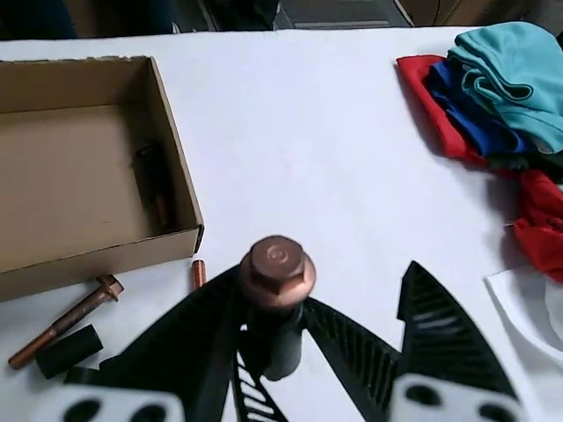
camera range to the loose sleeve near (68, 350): 0.25m
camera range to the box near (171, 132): 0.30m
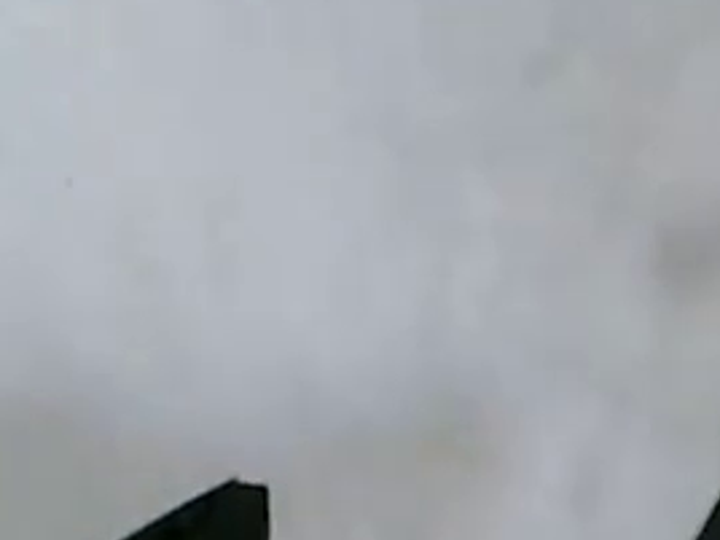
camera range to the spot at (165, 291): 0.16m
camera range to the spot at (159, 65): 0.17m
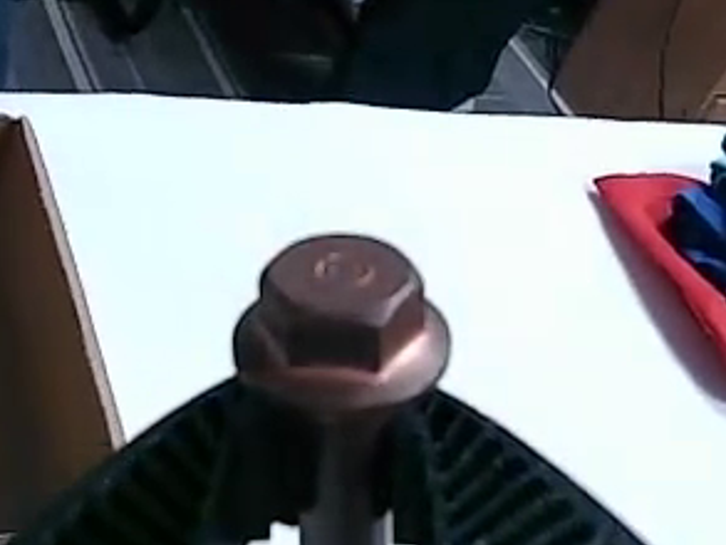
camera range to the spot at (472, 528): 0.10m
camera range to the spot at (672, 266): 0.51m
